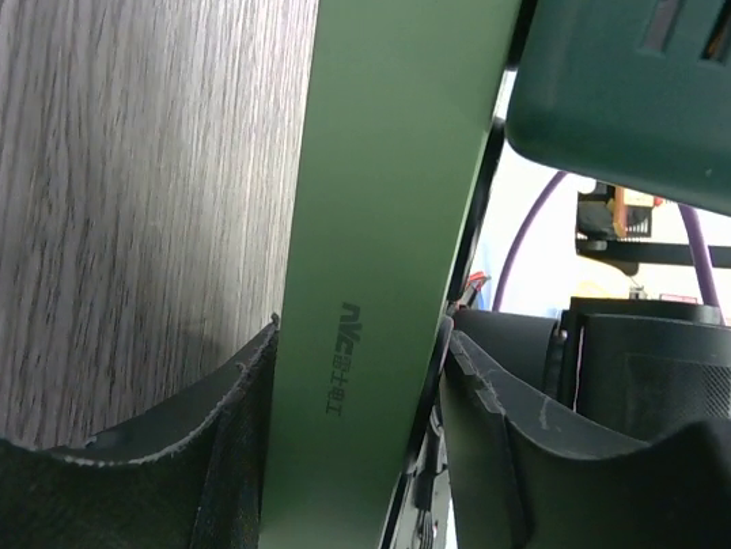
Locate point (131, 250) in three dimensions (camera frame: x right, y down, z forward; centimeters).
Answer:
(-5.3, -0.5, 12.2)

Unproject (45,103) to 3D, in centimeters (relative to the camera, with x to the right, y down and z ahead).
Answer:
(-6.2, -3.3, 10.2)

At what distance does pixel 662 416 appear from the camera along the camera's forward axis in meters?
0.189

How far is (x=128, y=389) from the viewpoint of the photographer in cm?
12.5

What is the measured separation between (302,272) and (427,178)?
0.029 meters

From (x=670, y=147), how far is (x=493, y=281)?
0.328m

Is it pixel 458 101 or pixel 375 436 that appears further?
pixel 375 436

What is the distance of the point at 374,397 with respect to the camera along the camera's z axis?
0.338 feet

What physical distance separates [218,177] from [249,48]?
0.039 meters

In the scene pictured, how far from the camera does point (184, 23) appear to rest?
0.128 m

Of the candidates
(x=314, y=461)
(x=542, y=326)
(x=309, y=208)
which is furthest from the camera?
(x=542, y=326)

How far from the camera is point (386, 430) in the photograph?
4.16 inches

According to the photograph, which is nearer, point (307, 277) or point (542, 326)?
point (307, 277)

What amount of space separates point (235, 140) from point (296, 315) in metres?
0.070

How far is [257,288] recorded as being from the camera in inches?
6.41

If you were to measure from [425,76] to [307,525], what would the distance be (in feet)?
0.324

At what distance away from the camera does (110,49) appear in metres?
0.112

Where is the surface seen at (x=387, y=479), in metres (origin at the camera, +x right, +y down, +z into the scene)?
(0.005, 0.042, 0.112)

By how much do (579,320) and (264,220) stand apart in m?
0.138

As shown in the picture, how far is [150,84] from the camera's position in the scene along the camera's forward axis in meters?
0.122

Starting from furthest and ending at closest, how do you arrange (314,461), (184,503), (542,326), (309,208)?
(542,326) > (314,461) > (309,208) > (184,503)

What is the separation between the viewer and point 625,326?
199 millimetres
